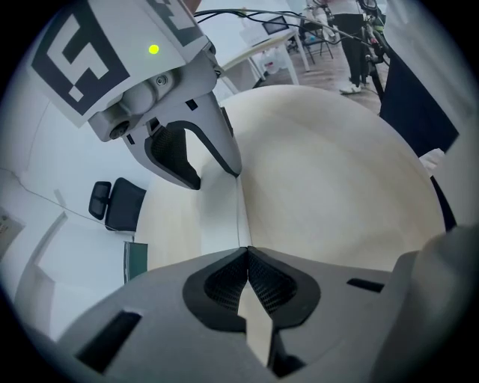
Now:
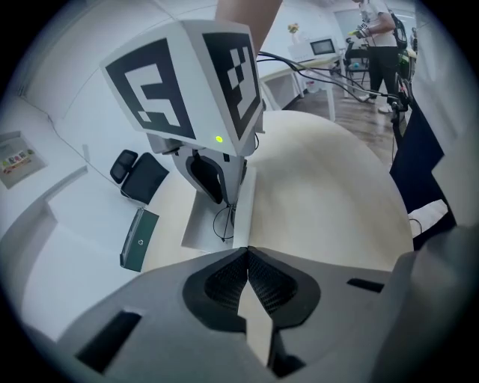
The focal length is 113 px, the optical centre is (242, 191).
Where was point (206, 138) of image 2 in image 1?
moved
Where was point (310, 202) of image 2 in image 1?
[319, 185]
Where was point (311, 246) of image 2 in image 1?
[337, 243]
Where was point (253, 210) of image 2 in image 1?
[247, 215]
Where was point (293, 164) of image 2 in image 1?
[280, 143]
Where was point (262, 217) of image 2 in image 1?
[262, 221]
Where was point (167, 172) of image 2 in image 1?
[144, 191]
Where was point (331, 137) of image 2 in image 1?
[314, 102]
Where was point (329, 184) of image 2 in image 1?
[334, 156]
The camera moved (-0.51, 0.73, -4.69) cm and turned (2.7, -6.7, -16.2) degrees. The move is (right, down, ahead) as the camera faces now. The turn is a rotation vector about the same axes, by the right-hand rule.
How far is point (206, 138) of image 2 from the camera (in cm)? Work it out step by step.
Match in image 1: it moved, so can't triangulate
Estimated depth ≈ 7.1 cm
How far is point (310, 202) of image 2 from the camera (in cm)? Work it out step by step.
Match in image 1: (319, 185)
Lens distortion: too large to triangulate
Estimated depth ≈ 13.8 cm
